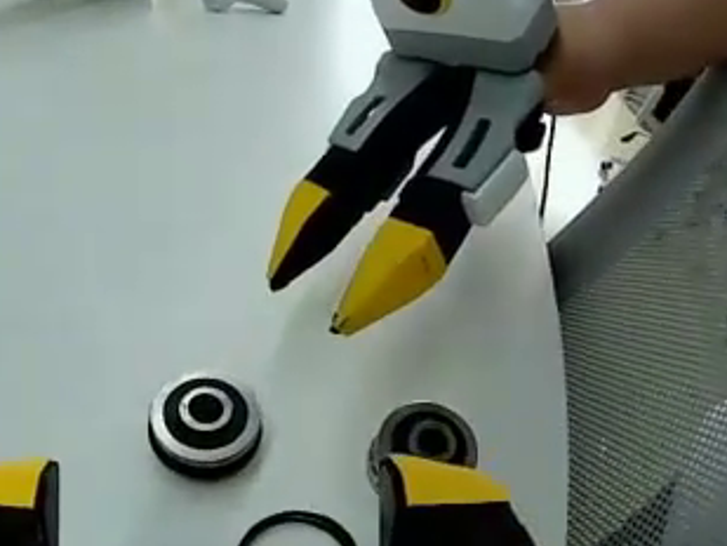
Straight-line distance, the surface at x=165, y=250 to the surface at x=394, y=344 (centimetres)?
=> Best guess: 13 centimetres.
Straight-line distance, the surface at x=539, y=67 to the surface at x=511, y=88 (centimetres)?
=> Best guess: 3 centimetres.
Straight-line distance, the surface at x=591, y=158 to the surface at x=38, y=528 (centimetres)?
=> Best guess: 275 centimetres.
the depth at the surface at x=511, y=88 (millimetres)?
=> It's roughly 195 millimetres from the lens.
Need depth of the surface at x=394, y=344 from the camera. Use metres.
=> Around 0.24 metres.
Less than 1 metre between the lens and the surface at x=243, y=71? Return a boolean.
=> true
